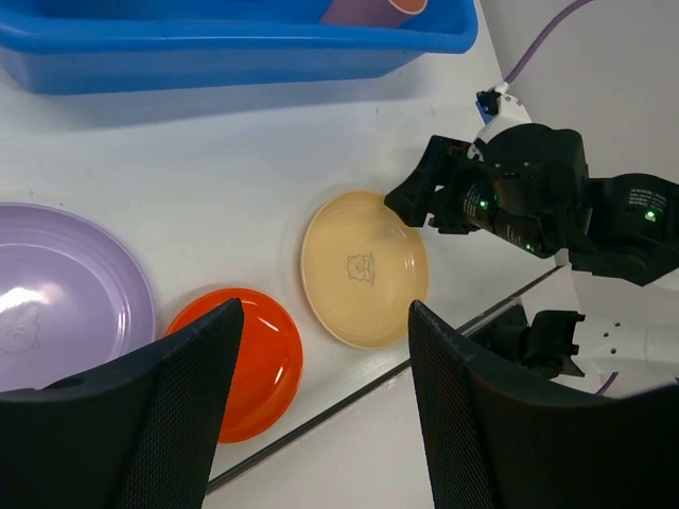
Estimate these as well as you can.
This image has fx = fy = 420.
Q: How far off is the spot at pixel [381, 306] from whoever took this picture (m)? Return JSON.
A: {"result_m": 0.548}
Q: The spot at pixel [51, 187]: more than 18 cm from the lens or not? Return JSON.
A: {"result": true}
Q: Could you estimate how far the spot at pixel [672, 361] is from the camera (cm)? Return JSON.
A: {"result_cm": 44.5}
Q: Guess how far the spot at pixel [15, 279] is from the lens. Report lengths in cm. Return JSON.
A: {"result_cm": 33.4}
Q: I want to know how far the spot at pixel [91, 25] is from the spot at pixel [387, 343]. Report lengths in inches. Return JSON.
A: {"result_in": 17.1}
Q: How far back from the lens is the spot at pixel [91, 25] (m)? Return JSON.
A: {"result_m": 0.260}
